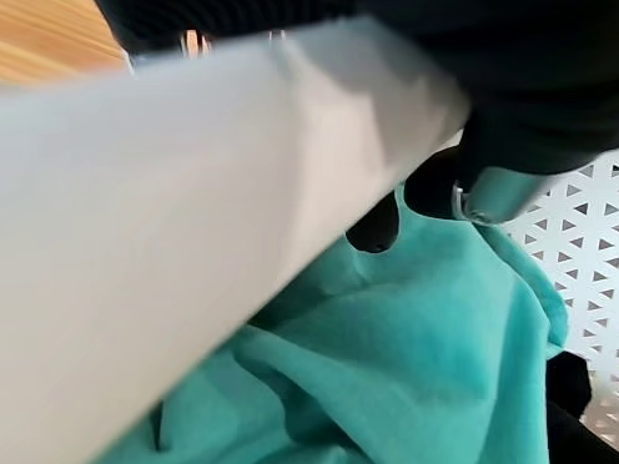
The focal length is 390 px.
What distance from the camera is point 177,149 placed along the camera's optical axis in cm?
5.1

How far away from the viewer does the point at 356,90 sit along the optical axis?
67 mm

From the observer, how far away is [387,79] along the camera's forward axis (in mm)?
71

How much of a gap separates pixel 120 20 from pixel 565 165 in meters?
0.086

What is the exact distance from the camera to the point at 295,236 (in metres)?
0.064

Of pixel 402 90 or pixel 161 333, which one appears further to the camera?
pixel 402 90

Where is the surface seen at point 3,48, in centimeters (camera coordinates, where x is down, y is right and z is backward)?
(-11.1, -18.4, -22.6)

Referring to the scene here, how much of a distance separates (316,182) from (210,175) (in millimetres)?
19

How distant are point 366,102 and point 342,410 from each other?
0.067 meters

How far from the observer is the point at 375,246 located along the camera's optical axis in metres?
0.107

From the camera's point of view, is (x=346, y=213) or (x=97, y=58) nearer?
(x=346, y=213)

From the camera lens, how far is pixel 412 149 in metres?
0.078

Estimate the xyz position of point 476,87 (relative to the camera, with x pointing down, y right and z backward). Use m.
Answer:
(-0.024, 0.028, -0.069)

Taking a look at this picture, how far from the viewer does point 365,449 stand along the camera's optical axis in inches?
3.42

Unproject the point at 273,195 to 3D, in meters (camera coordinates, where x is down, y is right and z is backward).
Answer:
(-0.006, -0.006, -0.060)

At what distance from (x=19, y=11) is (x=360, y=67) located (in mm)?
275

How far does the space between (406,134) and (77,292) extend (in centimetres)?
6.1

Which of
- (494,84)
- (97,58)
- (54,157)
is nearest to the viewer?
(54,157)

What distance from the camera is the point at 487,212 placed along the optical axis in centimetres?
9.9

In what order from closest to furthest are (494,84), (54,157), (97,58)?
(54,157) < (494,84) < (97,58)

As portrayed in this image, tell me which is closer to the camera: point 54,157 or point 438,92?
point 54,157

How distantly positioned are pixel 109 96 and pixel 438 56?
0.165ft

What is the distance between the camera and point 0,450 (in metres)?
0.043
